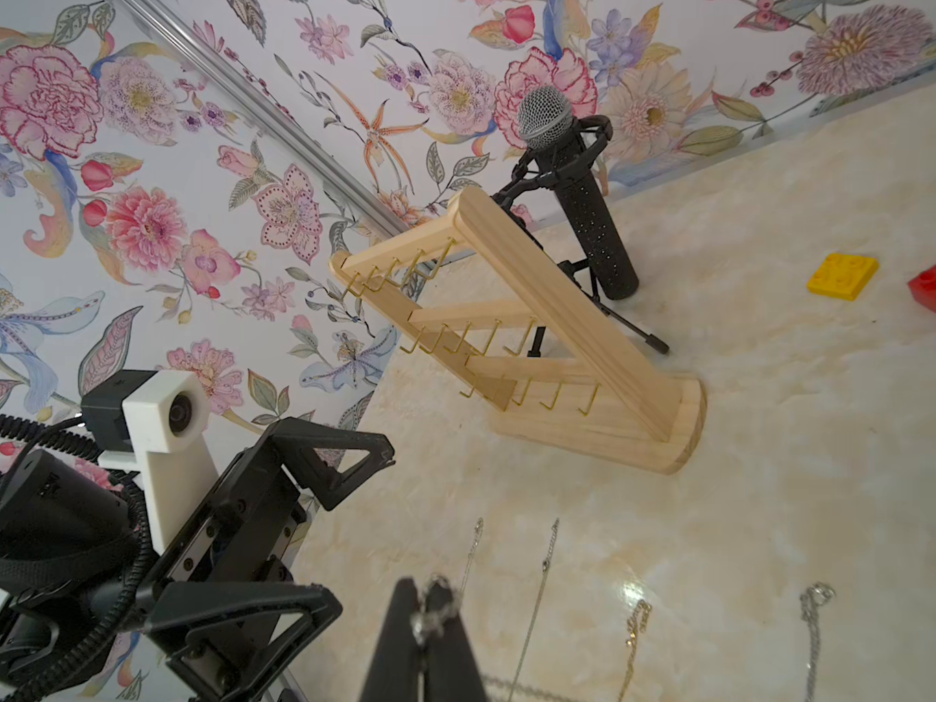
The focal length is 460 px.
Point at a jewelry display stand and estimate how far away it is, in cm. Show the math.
Location: (630, 404)
Edge pixels: (402, 235), (672, 472)
Apparent size = sqrt((672 - 402)**2 + (472 - 235)**2) = 359 px
Real size ~ 28.7 cm
Distance from the camera = focal length * real size / apparent size = 460 * 28.7 / 359 = 36.8 cm
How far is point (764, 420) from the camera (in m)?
0.356
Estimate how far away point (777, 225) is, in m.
0.431
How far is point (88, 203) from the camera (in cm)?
72.2
